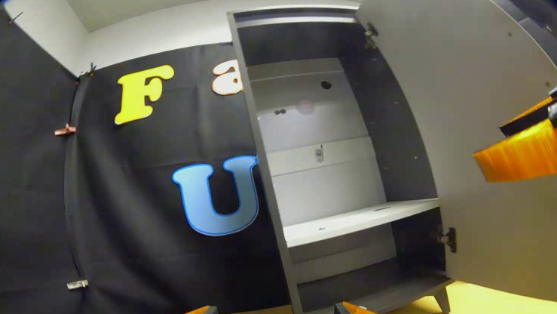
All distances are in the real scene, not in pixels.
Q1. Distance between the spot at (398, 208) and the spot at (466, 158) please
Tell me briefly.
A1. About 189 mm, straight-line.

Q2. The spot at (269, 106) vs the spot at (137, 26), which is nearer the lens? Tell me briefly.
A2. The spot at (269, 106), it seems.

Q3. Estimate the camera's range to the spot at (398, 208). Tell me briefly.
A3. It's roughly 452 mm from the lens.

Q4. Please determine how far apart the spot at (209, 272) and the spot at (137, 26) are. Tell me briefly.
A4. Approximately 1599 mm.

Q5. what is distance of the spot at (301, 210) to the camera
Tell me briefly.
A5. Maybe 695 mm.

Q6. Where along the depth axis is the spot at (350, 261), counting from the camera? Tell me briefly.
A6. About 616 mm.

Q7. Please compare the spot at (466, 158) and the spot at (209, 272) and say which is nearer to the camera. Tell me briefly.
A7. The spot at (466, 158) is nearer.

